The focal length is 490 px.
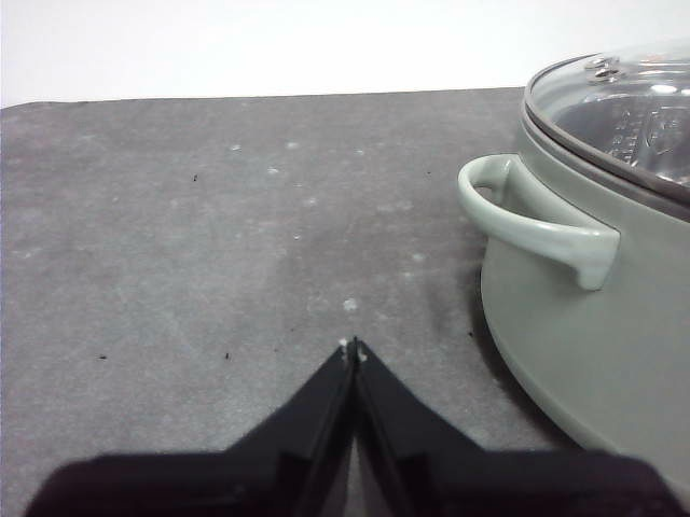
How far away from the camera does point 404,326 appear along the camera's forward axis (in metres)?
0.307

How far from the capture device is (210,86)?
0.707 m

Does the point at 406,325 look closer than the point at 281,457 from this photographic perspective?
No

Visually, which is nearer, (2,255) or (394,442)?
(394,442)

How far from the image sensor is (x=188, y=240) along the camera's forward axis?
393 mm

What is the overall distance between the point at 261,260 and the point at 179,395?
0.429 ft

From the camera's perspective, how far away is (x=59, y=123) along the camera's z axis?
0.633 m

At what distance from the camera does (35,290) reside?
1.121 feet

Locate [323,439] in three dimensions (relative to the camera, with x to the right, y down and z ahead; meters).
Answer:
(-0.005, 0.031, 0.083)

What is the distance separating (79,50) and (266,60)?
9.84 inches

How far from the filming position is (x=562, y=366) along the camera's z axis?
206 mm

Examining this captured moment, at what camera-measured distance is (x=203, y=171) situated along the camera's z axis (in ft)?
1.650

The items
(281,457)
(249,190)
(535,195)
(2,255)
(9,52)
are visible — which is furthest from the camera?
(9,52)

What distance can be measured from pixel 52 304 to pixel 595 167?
332mm

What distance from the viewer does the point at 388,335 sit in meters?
0.301

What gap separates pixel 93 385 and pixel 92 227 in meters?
0.187

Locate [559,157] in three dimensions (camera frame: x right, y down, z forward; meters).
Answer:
(0.079, -0.039, 0.190)
